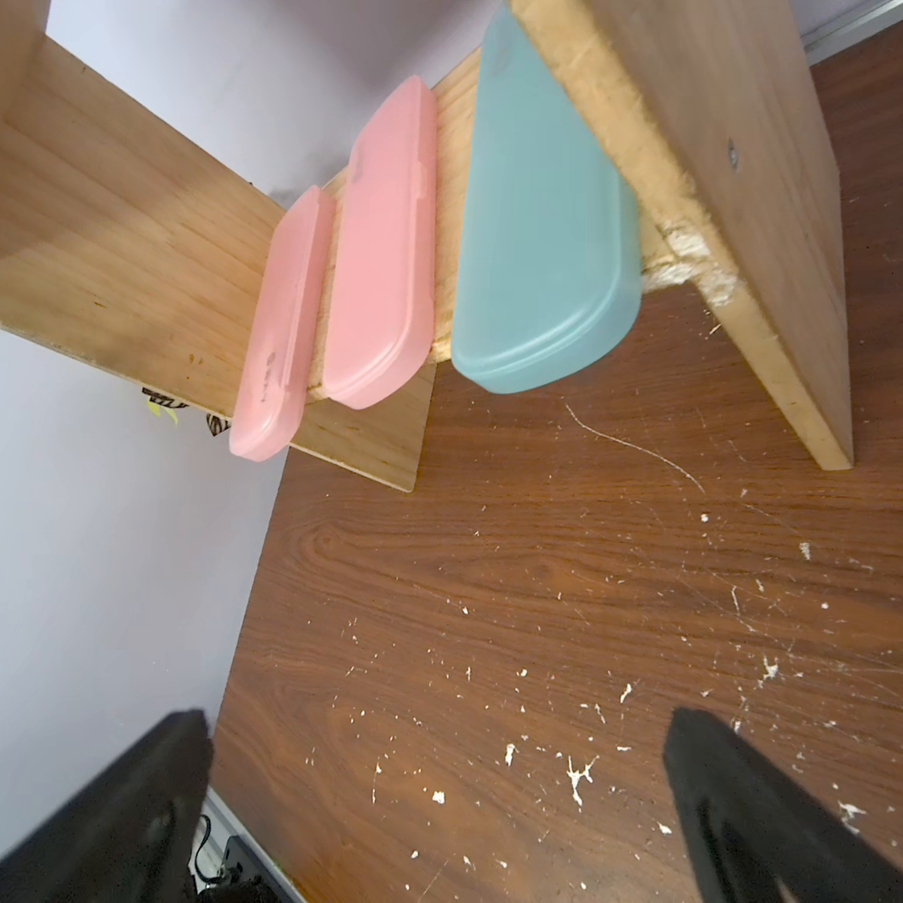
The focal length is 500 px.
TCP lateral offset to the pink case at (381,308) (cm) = 2.1 left
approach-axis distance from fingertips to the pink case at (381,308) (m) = 0.202
